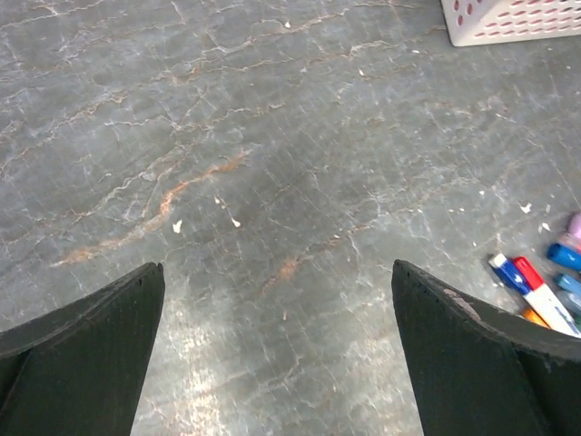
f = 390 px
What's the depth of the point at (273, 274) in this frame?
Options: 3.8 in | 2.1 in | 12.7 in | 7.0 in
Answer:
12.7 in
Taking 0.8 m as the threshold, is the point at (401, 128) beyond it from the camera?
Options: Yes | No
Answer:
No
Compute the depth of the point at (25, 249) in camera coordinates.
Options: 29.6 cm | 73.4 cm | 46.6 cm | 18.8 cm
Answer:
29.6 cm
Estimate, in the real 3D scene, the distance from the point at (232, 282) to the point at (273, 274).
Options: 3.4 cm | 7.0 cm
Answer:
3.4 cm
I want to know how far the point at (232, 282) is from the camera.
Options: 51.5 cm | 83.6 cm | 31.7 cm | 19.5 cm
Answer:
31.7 cm
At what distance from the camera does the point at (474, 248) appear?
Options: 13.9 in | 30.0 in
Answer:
13.9 in
